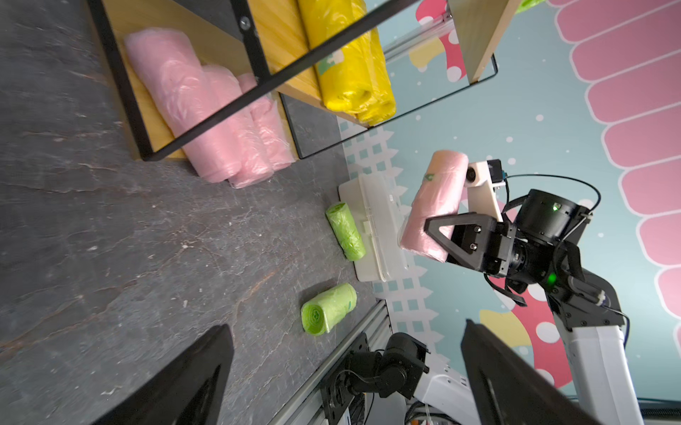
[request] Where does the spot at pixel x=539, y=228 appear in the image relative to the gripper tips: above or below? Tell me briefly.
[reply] The spot at pixel x=539, y=228 appears above the gripper tips in the image.
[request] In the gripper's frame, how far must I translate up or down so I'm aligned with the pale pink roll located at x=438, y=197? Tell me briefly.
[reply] The gripper should go 0.041 m down.
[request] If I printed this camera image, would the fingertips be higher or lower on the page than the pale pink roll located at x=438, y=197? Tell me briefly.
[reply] In the camera image, the fingertips appear lower than the pale pink roll located at x=438, y=197.
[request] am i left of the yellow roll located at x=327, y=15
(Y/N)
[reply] N
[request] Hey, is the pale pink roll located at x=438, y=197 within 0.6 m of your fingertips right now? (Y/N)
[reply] Y
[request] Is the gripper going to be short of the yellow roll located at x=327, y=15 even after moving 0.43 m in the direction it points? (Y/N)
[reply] N
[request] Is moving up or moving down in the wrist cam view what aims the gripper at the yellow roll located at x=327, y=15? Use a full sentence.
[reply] Seen from the hand camera, aiming at the yellow roll located at x=327, y=15 calls for a shift up.
